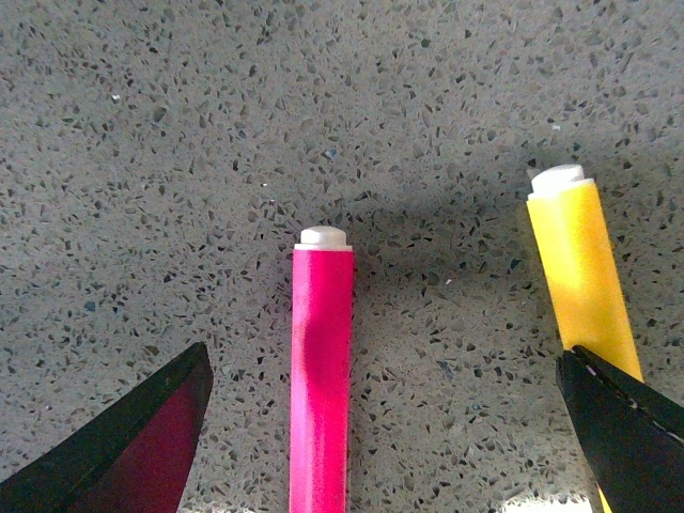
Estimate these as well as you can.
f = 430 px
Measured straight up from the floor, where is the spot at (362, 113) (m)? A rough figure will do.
0.00

